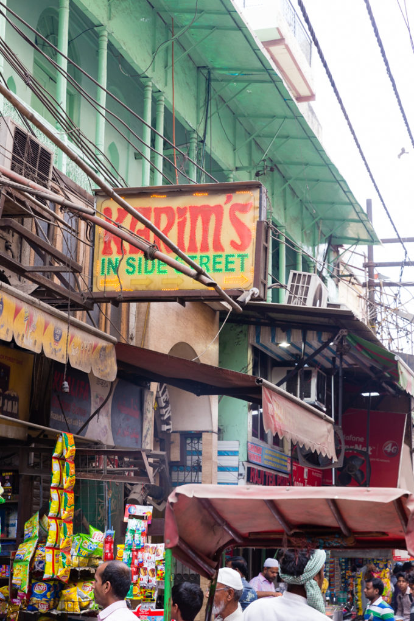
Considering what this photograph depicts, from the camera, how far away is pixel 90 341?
7.75m

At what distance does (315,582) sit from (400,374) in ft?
30.9

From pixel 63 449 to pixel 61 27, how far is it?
18.0 feet

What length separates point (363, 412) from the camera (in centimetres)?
1653

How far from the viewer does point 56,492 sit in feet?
22.7

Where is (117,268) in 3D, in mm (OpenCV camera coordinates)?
(-923, -438, 8250)

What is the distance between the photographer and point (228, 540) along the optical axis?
485 centimetres

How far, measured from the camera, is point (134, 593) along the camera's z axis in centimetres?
730

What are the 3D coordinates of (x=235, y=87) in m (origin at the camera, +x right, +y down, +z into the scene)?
(0.52, -4.05, 14.46)

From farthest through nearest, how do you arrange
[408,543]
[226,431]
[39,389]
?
[226,431], [39,389], [408,543]

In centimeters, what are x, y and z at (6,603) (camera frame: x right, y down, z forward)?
(-175, 255, 694)

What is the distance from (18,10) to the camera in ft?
34.2

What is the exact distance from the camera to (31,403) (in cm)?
855

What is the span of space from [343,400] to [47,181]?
10.3m

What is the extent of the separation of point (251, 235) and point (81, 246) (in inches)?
109

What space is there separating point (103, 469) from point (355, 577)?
8.42 meters

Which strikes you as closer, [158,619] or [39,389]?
[158,619]

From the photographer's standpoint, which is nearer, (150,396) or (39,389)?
(39,389)

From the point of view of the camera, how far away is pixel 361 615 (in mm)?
13047

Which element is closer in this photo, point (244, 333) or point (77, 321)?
point (77, 321)

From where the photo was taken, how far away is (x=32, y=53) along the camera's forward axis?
10.8 m

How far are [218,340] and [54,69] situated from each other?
5215mm

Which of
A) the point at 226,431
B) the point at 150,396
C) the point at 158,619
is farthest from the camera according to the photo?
the point at 226,431
